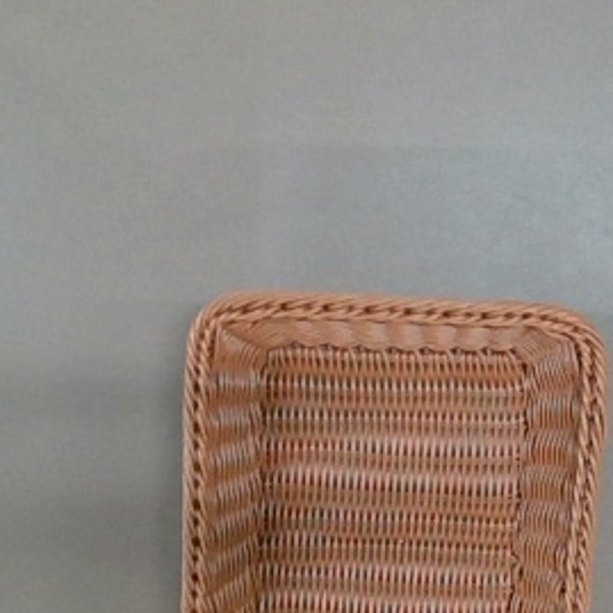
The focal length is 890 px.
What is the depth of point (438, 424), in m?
0.563
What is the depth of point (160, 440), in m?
0.569
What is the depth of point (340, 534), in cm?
57.4
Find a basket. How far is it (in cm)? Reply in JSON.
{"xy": [395, 452], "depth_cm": 56.6}
